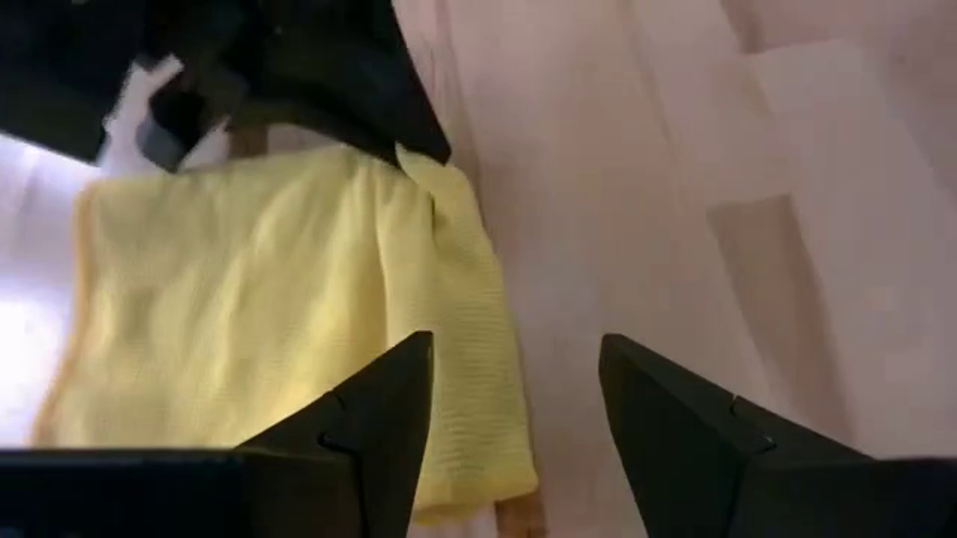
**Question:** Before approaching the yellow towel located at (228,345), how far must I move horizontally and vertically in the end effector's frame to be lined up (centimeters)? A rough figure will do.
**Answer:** 11 centimeters left, 3 centimeters down

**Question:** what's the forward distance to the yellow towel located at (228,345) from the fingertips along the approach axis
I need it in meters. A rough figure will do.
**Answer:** Roughly 0.06 meters

